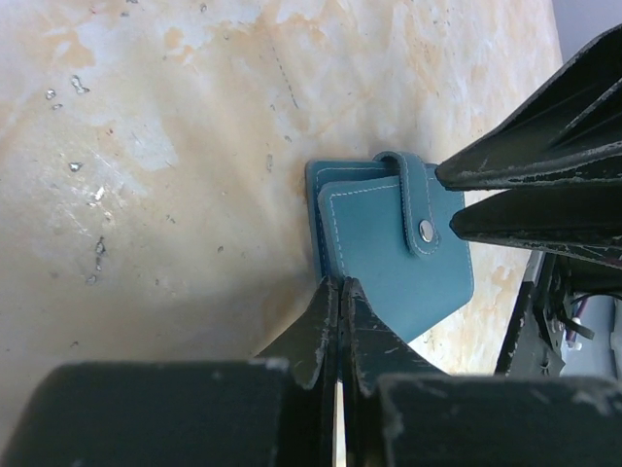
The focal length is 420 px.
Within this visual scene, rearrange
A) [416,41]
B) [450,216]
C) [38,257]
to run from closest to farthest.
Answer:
1. [38,257]
2. [450,216]
3. [416,41]

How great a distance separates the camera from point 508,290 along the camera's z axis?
1.041 ft

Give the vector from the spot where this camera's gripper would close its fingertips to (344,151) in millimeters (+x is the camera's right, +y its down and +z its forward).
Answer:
(3, -53, 23)

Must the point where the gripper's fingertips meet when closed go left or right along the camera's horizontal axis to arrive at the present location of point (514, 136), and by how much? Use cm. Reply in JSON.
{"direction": "right", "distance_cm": 6.1}

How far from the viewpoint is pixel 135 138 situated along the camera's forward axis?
10.9 centimetres

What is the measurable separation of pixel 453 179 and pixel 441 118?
0.113 meters

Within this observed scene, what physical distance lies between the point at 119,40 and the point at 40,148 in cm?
3.4

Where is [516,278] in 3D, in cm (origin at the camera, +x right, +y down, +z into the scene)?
(17.0, 3.7, 33.5)

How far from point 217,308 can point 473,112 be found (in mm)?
234

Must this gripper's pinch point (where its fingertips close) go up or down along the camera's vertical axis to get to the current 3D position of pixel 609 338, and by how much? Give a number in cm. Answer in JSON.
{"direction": "down", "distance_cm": 15.8}

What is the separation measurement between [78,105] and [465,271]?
6.99 inches

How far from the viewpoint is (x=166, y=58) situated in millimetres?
117

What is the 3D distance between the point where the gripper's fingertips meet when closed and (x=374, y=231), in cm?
2.8

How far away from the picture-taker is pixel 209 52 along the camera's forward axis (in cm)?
12.6

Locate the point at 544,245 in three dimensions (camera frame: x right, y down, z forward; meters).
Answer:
(0.085, 0.004, 0.146)

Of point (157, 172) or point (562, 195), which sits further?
point (562, 195)

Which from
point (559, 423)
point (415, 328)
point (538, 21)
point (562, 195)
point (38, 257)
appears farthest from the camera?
point (538, 21)

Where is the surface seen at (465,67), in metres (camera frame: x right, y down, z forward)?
(0.104, -0.111, 0.274)

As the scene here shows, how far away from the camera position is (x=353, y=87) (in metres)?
0.179

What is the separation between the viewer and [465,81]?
0.273m

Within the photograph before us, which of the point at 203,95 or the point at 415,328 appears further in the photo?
the point at 415,328

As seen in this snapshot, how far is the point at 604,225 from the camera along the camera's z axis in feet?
0.444

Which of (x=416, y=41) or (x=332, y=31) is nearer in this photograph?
(x=332, y=31)

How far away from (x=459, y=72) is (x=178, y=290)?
233 mm

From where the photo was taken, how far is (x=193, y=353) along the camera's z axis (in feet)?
0.389

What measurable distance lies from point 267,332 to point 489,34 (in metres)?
0.296

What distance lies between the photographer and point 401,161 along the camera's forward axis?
0.174 meters
